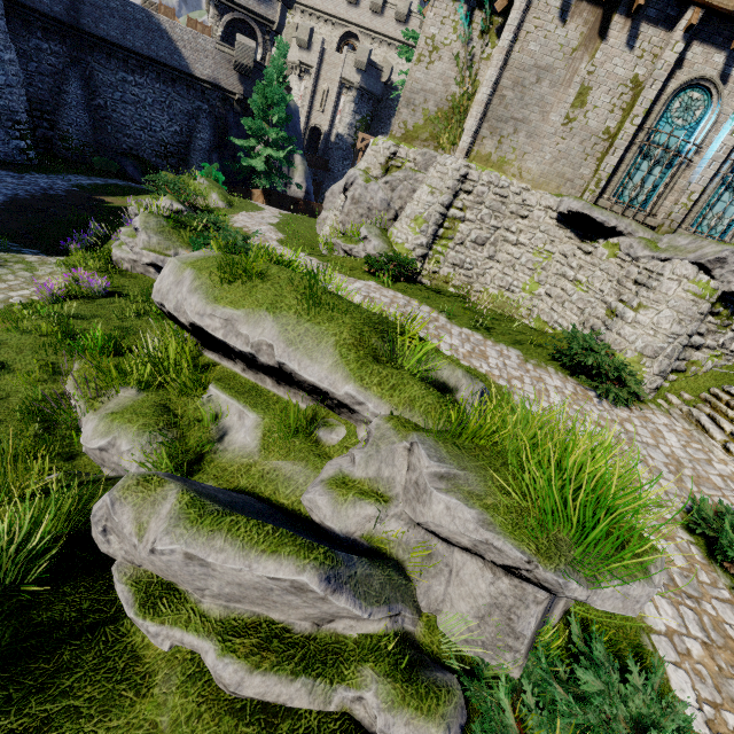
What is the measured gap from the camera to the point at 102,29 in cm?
2444

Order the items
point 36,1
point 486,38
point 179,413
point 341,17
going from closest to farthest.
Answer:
point 179,413
point 486,38
point 36,1
point 341,17

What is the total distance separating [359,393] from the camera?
4559 mm

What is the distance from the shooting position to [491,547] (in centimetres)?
288

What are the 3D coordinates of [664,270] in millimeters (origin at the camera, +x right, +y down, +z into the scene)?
(8008, -2608, 9875)

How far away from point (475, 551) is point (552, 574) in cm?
63

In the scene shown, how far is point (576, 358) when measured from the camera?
10.4 metres

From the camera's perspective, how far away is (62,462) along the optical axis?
6273 millimetres

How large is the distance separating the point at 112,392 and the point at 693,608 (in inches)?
381

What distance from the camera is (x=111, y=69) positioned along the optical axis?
85.0ft

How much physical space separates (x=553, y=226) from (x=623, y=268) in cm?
290

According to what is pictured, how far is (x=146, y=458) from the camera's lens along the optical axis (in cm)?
541

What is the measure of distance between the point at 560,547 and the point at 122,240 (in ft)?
45.6

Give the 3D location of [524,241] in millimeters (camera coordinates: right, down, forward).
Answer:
(5828, -4641, 13562)

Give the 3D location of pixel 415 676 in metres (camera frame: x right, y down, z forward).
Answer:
(0.38, 2.38, 2.83)

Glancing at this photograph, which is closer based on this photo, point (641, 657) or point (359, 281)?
point (641, 657)

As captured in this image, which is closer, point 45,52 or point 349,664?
point 349,664

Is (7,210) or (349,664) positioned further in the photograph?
(7,210)

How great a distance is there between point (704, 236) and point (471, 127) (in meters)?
9.17

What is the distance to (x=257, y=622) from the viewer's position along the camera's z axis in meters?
2.88

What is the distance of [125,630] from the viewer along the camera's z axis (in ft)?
9.86

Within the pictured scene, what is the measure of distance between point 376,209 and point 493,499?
554 inches

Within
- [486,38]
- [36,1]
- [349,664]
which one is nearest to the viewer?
[349,664]
